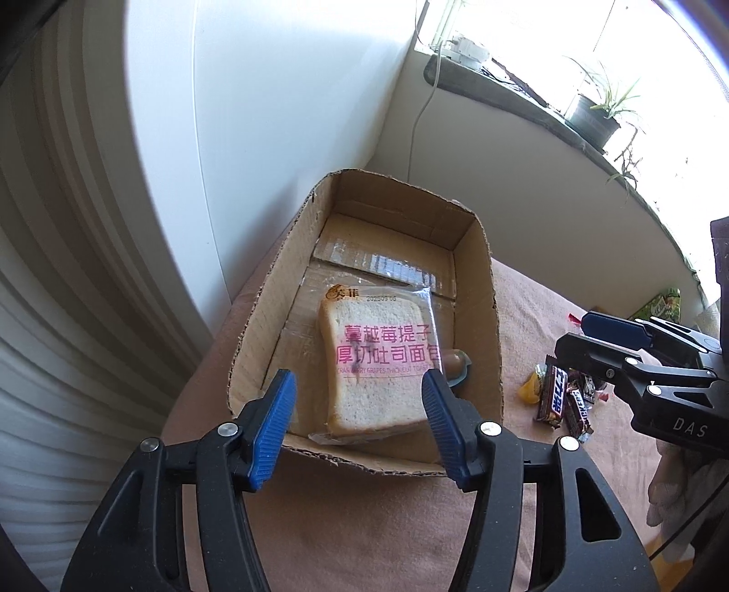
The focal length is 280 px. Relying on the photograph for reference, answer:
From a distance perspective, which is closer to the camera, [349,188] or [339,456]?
[339,456]

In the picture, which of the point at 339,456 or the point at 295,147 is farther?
the point at 295,147

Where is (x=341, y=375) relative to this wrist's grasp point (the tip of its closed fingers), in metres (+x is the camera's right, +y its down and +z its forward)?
(-0.012, 0.015, 0.053)

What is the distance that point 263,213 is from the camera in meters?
0.232

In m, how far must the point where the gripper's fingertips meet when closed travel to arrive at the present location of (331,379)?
0.059

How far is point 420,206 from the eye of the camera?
0.304 m

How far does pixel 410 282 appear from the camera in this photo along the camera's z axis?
0.292 m

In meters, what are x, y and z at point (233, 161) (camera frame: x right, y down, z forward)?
(-0.080, -0.089, 0.150)

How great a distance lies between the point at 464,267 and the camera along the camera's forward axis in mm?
291

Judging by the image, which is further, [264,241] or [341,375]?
[264,241]

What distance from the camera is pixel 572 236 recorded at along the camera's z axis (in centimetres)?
67.4

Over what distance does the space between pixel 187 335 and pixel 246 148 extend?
0.575 ft

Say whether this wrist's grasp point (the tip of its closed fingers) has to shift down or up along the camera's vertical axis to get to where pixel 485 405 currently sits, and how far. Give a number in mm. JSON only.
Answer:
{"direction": "down", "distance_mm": 43}

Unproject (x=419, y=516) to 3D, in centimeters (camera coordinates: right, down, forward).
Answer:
(4.7, 17.0, 17.0)

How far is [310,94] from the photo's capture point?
0.201 metres

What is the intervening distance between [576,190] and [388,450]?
80.5 centimetres

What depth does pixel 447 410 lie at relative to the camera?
84 mm

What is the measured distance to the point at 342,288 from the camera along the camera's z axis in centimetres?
22.0

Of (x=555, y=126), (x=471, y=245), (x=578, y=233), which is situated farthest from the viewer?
(x=578, y=233)

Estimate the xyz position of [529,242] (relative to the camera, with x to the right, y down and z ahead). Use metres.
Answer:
(0.531, -0.184, 0.755)

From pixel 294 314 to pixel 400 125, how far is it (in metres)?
0.623

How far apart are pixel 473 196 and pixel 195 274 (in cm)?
75.2

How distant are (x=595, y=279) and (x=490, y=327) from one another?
0.912 m

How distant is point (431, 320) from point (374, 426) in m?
0.091

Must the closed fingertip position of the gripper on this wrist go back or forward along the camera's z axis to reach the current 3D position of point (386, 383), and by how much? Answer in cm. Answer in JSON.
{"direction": "forward", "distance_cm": 5.5}

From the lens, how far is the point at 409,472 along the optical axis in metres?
0.136

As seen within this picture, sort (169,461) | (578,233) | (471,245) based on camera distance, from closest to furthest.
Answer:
(169,461), (471,245), (578,233)
